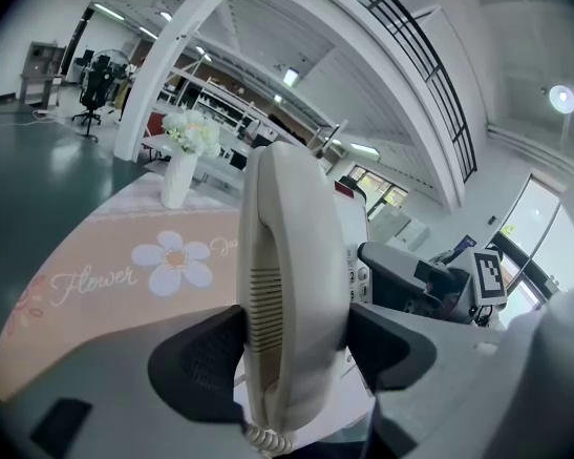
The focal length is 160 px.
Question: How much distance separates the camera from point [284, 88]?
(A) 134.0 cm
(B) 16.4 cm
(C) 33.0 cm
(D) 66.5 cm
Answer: (A)

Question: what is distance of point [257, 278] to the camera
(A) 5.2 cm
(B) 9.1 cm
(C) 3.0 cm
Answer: (B)

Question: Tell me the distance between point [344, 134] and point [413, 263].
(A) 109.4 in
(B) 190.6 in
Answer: (B)

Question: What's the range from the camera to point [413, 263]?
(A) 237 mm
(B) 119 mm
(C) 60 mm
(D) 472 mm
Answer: (B)

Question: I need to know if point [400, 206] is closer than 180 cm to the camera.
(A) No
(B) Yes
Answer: (A)

